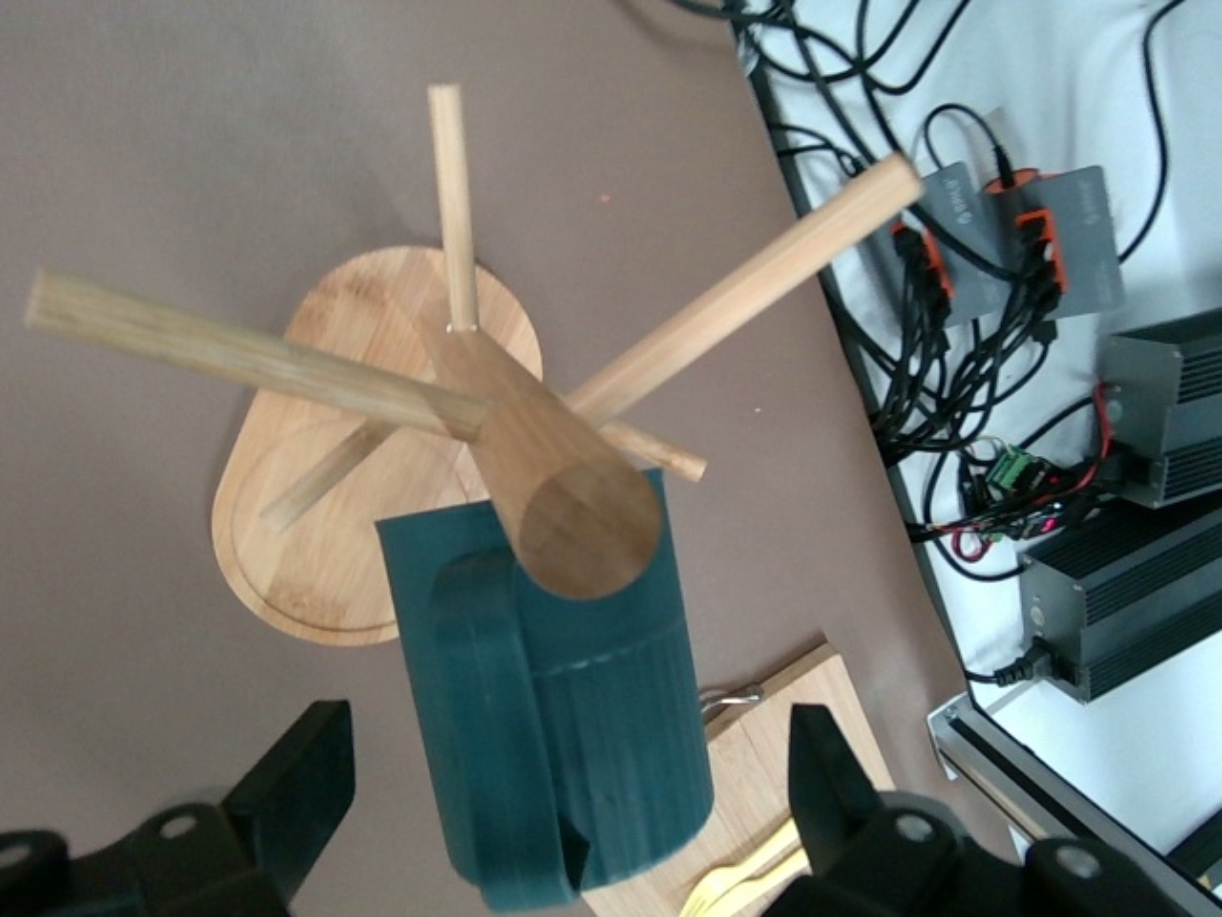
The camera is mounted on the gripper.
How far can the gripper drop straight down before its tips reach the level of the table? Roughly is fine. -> 10 inches
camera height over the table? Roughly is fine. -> 15 inches
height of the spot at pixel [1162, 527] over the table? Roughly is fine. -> 2 inches
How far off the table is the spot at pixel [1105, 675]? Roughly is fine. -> 2 inches
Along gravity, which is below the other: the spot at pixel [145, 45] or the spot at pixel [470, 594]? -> The spot at pixel [145, 45]
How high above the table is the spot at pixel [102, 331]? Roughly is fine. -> 10 inches
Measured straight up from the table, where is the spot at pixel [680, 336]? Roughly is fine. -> 10 inches
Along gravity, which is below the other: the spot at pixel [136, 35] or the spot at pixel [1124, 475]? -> The spot at pixel [136, 35]
